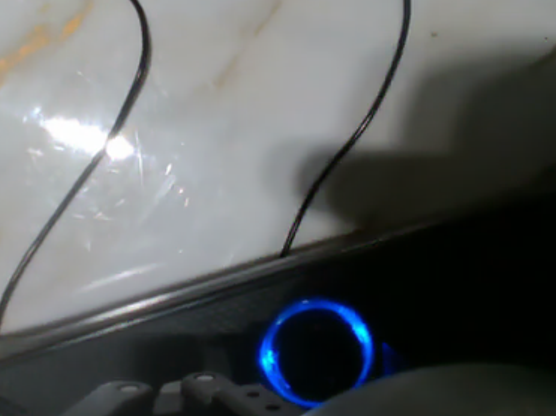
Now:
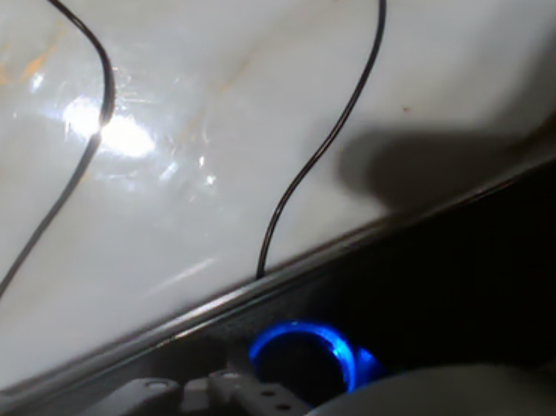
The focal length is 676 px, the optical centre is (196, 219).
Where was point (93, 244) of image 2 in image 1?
[141, 199]
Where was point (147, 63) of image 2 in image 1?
[180, 18]
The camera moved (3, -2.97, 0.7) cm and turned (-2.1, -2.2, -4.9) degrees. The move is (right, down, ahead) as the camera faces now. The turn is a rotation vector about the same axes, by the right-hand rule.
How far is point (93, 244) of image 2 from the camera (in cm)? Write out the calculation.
In image 1: (141, 199)
Lens distortion: small
With the camera's turn undone = (141, 199) rotated by (2.1, 2.2, 4.9) degrees = (170, 171)
Disparity in x = 170 - 93 = 77 px
Pixels from centre = 170 - 196 = -26 px
Depth = (focal length · move right - pixels from centre · move ahead) / disparity = (676 · 3 - (-26) · 0.7) / 77 = (2028 - (-18.2)) / 77 = 2046.2 / 77 = 26.6 cm
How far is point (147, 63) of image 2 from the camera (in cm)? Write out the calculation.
In image 1: (180, 18)
Lens distortion: small
With the camera's turn undone = (180, 18) rotated by (2.1, 2.2, 4.9) degrees = (224, -9)
Disparity in x = 224 - 147 = 77 px
Pixels from centre = 224 - 196 = 28 px
Depth = (focal length · move right - pixels from centre · move ahead) / disparity = (676 · 3 - 28 · 0.7) / 77 = (2028 - 19.6) / 77 = 2008.4 / 77 = 26.1 cm
